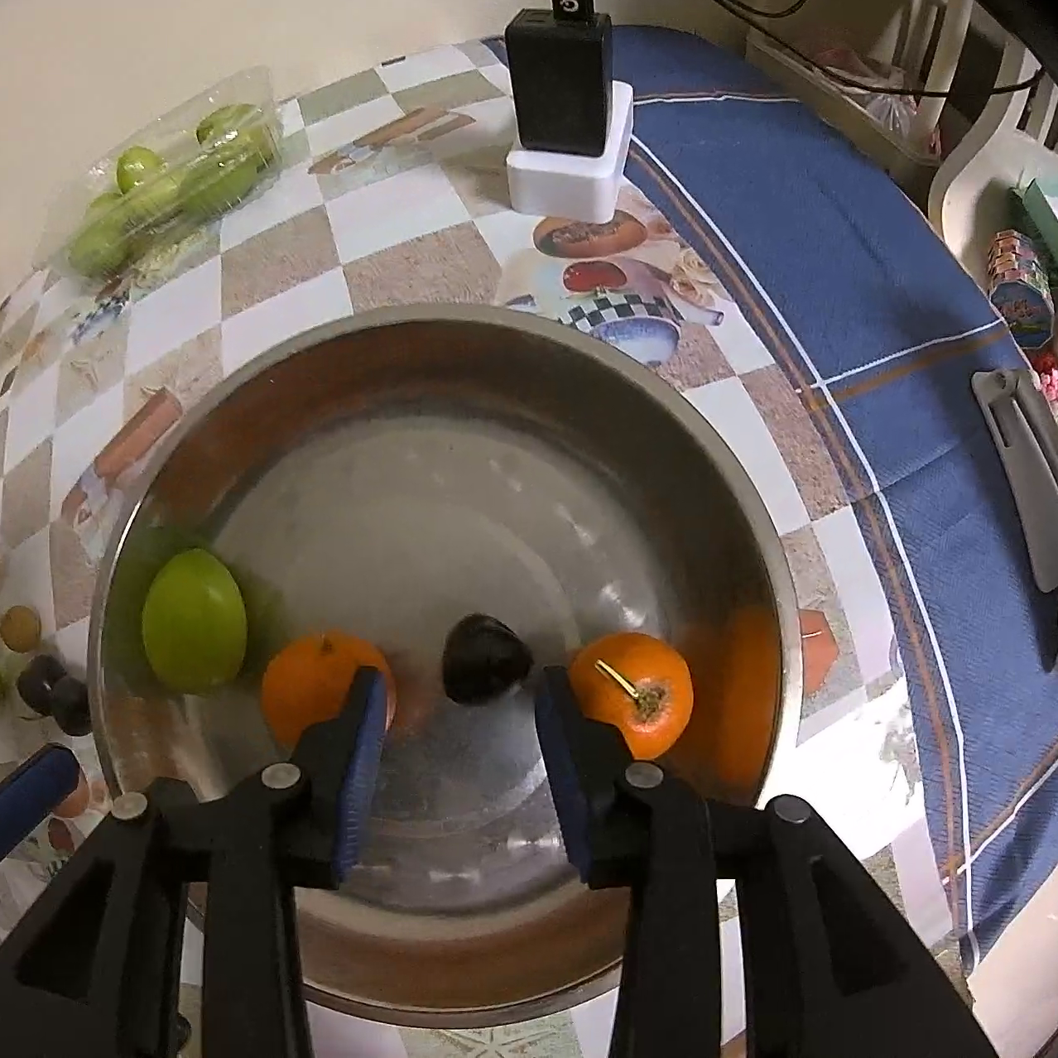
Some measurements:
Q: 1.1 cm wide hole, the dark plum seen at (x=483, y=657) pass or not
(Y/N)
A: N
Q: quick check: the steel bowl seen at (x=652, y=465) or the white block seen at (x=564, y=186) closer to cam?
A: The steel bowl.
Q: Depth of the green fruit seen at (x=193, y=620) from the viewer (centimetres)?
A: Roughly 15.1 cm.
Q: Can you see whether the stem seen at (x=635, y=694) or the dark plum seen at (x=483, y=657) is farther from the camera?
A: The farther one is the dark plum.
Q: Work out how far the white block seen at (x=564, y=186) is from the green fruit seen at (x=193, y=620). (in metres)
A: It comes to 0.229 m.
